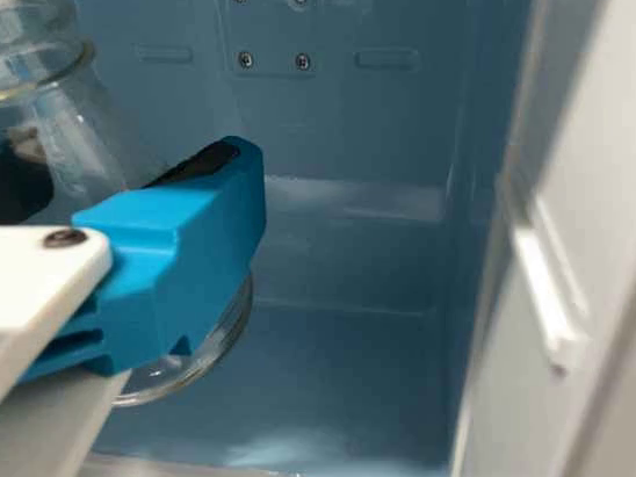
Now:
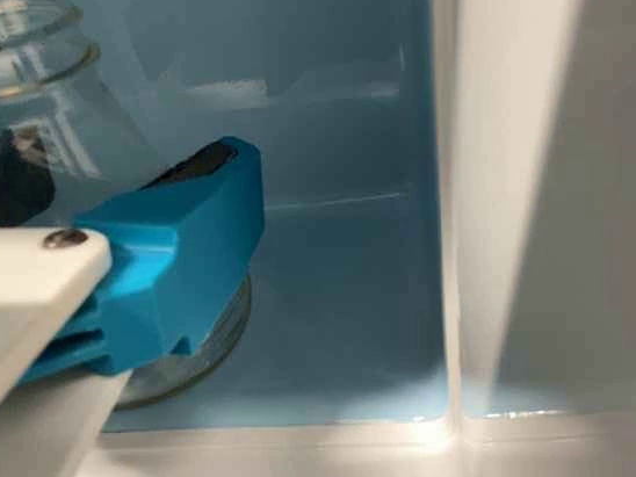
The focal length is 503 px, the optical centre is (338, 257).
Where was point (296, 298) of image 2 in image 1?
[343, 389]
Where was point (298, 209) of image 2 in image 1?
[346, 314]
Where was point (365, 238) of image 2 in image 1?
[396, 349]
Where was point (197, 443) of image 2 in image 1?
out of view
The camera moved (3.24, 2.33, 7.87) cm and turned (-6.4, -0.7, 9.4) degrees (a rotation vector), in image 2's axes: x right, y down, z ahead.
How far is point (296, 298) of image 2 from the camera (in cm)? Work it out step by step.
In image 1: (343, 389)
Lens distortion: small
With the camera's turn undone = (343, 389) rotated by (6.4, 0.7, -9.4) degrees = (365, 328)
Parallax in x = 365 − 296 = 69 px
Pixels from centre = 365 − 338 = 27 px
Depth = (focal length × move right − pixels from centre × move ahead) ÷ parallax = (503 × 3.24 − 27 × 7.87) ÷ 69 = (1629.72 − 212.49) ÷ 69 = 1417.23 ÷ 69 = 20.5 cm
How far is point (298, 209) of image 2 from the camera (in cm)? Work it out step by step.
In image 1: (346, 314)
Lens distortion: small
With the camera's turn undone = (346, 314) rotated by (6.4, 0.7, -9.4) degrees = (357, 255)
Parallax in x = 357 − 298 = 59 px
Pixels from centre = 357 − 338 = 19 px
Depth = (focal length × move right − pixels from centre × move ahead) ÷ parallax = (503 × 3.24 − 19 × 7.87) ÷ 59 = (1629.72 − 149.53) ÷ 59 = 1480.19 ÷ 59 = 25.1 cm
